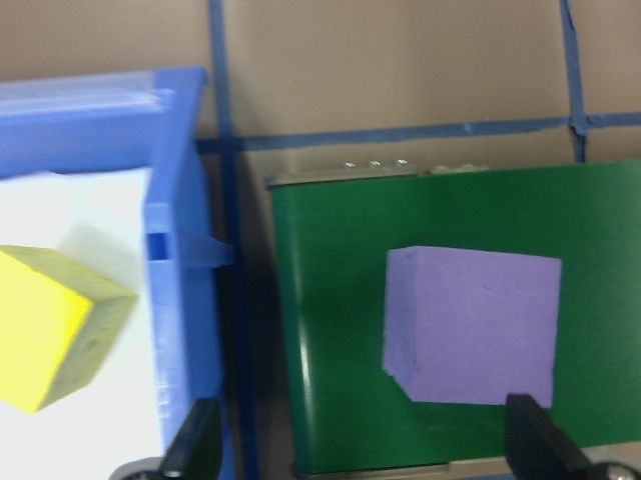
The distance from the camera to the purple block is 216mm.
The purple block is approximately 85mm in width.
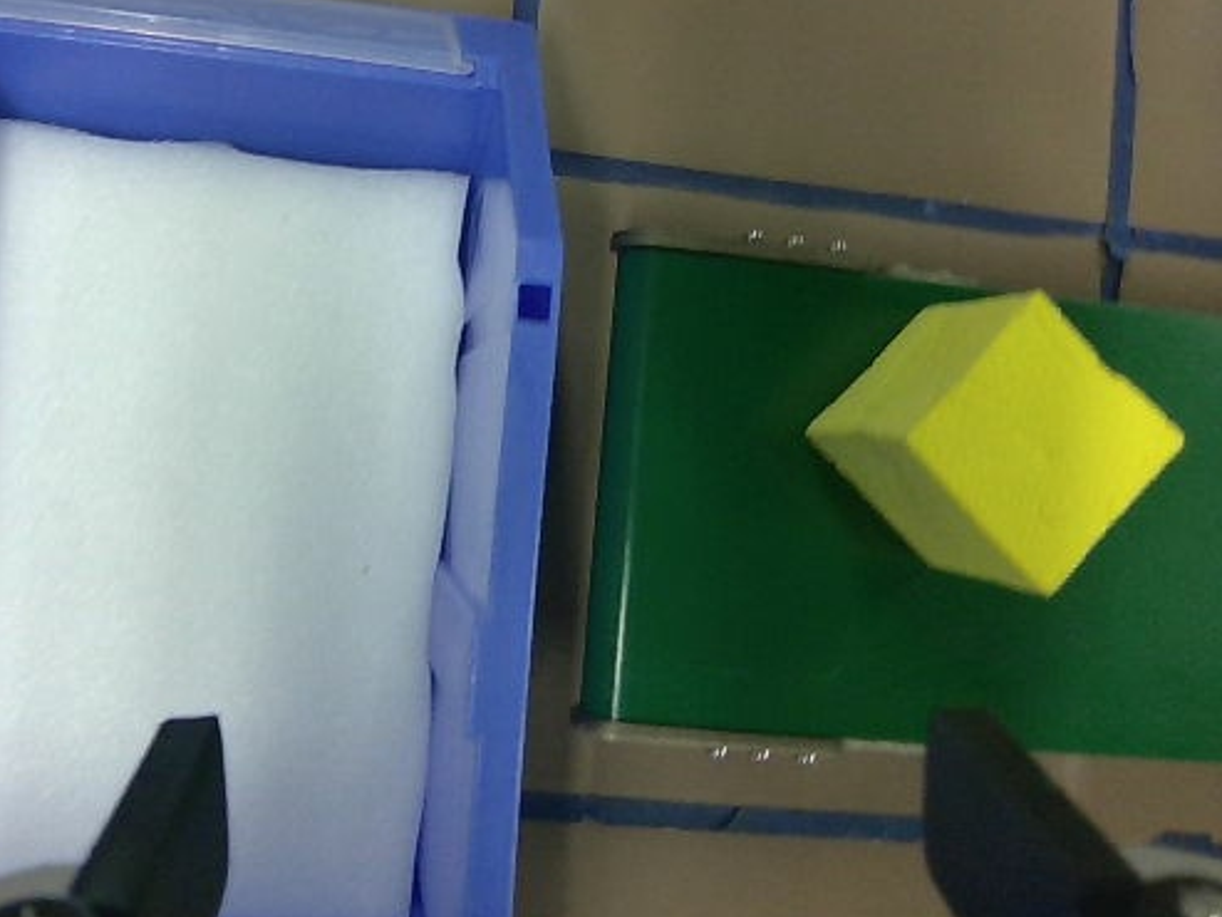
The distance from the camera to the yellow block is 307mm.
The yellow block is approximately 82mm in width.
